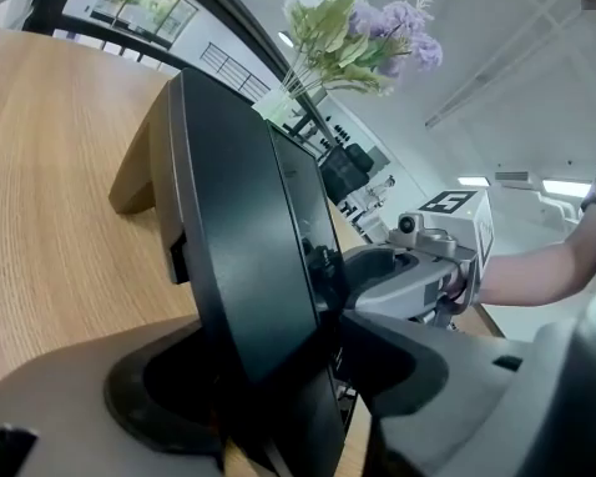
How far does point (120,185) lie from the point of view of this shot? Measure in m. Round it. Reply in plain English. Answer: From the lens, point (120,185) is about 0.08 meters away.
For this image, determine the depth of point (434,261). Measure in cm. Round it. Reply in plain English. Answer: Looking through the camera, point (434,261) is about 14 centimeters away.
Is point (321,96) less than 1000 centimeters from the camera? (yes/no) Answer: yes
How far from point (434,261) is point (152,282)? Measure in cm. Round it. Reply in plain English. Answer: Measured point to point, point (152,282) and point (434,261) are 21 centimeters apart.
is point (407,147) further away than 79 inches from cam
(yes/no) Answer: yes
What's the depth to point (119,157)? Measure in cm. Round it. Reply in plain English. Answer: Point (119,157) is at a depth of 11 centimeters.
